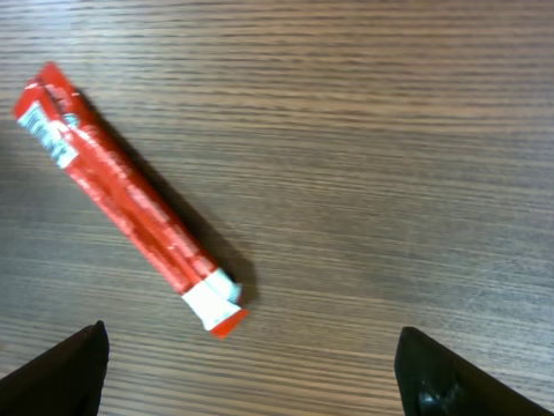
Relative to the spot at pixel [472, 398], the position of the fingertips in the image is higher.
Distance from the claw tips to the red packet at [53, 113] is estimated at 14.1 centimetres.
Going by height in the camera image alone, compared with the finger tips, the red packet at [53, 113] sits higher.
